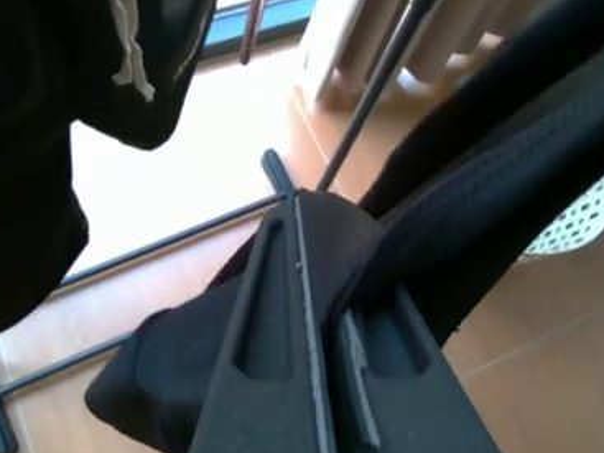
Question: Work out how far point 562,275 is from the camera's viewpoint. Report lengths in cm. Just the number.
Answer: 133.1

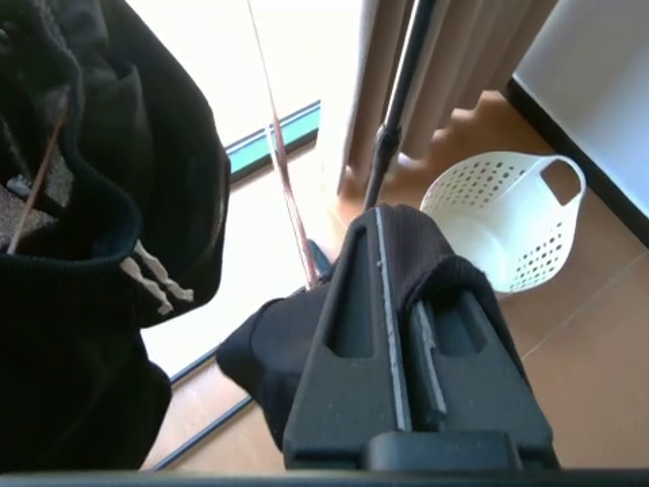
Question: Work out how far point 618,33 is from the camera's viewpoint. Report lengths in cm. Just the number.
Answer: 113.3

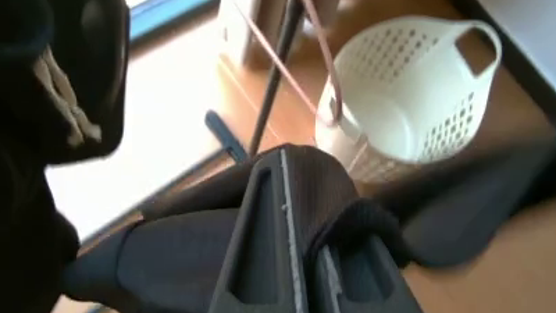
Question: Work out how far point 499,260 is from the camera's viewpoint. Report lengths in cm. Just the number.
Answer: 130.6

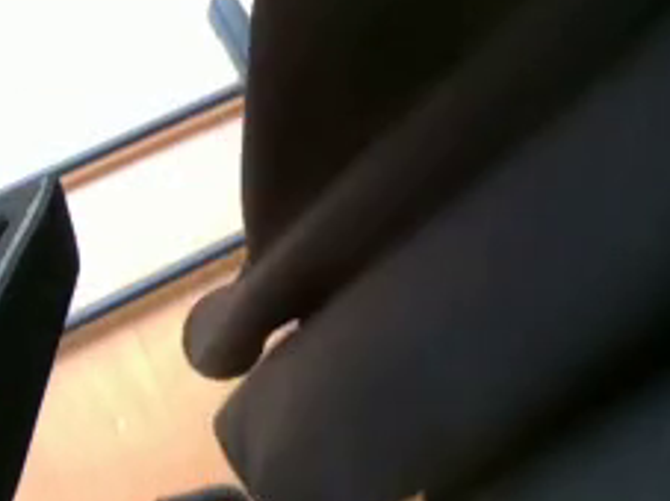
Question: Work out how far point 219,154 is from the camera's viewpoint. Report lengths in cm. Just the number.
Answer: 111.2

